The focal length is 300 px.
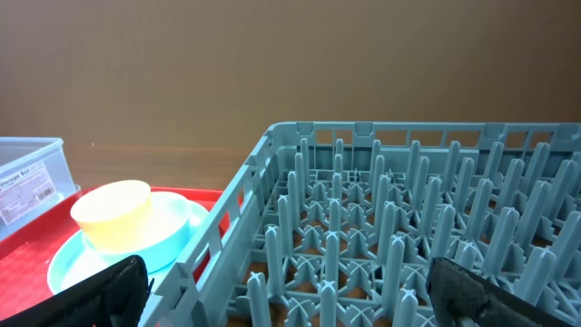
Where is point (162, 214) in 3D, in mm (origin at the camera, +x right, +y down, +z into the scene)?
(-151, 63, 353)

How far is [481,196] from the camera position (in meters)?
0.326

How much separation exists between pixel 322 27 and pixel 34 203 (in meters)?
0.534

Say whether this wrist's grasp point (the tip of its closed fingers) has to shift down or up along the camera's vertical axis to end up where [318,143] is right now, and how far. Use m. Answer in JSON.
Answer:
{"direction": "up", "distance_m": 0.068}

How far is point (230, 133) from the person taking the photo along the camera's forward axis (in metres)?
0.648

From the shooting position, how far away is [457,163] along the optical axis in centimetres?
42.2

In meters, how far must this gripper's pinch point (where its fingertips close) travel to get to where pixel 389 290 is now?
0.210

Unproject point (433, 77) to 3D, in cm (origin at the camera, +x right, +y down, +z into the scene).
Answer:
(26.2, -15.2, 52.6)

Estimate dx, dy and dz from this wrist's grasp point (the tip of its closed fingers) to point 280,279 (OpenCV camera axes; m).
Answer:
(-0.007, 0.079, 0.193)

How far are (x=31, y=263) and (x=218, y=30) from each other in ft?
1.523

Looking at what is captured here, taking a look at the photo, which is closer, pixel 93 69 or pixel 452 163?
pixel 452 163

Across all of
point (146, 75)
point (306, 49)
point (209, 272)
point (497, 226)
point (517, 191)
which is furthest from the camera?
point (146, 75)

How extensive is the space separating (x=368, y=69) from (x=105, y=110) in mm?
593

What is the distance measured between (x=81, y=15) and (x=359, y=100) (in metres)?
0.588

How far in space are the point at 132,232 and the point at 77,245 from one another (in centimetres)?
12.9

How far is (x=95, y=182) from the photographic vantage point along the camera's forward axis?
558 mm

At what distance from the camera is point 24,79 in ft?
2.253

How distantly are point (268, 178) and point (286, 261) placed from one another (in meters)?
0.139

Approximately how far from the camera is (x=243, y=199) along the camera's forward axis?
0.353 m

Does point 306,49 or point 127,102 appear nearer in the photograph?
point 306,49

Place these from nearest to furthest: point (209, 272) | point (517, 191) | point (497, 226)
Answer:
point (209, 272)
point (497, 226)
point (517, 191)

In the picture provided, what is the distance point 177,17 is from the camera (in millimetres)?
562

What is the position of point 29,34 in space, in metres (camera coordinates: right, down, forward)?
(-0.563, -0.278, 0.636)

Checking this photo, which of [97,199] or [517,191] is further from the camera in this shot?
[517,191]

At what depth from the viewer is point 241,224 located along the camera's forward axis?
32.3 cm

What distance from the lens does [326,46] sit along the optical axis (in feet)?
1.760

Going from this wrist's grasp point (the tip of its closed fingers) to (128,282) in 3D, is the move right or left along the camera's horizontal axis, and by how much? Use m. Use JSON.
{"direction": "left", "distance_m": 0.045}
